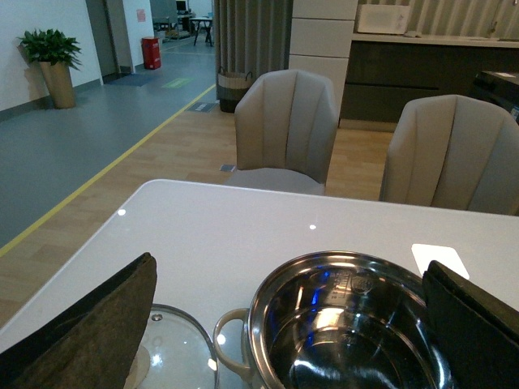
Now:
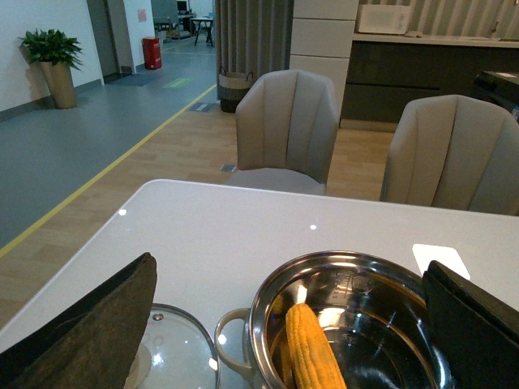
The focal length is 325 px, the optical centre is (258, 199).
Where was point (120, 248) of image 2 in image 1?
[119, 248]
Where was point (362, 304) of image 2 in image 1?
[361, 304]
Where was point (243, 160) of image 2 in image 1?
[243, 160]
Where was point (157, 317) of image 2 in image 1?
[156, 317]
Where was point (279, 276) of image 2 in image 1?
[278, 277]
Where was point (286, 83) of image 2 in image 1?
[285, 82]
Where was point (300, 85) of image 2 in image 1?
[299, 85]
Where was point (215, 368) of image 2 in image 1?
[214, 368]
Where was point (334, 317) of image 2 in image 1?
[333, 317]
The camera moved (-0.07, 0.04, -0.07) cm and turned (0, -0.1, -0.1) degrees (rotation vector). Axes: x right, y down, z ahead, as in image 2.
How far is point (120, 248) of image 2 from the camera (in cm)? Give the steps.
Same point in image 1: (119, 248)
Lens distortion: small
Without the rotation = (119, 248) rotated by (0, 0.1, 0.1) degrees = (120, 248)
Shift in x = 120 - 120 = 0 px, too small to triangulate
Depth by eye ≈ 65.0 cm
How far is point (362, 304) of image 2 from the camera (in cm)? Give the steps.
Same point in image 1: (361, 304)
Lens distortion: small
Without the rotation = (361, 304) rotated by (0, 0.1, 0.1) degrees = (361, 304)
Shift in x = 361 - 362 = -1 px, too small to triangulate
Depth by eye ≈ 41.9 cm
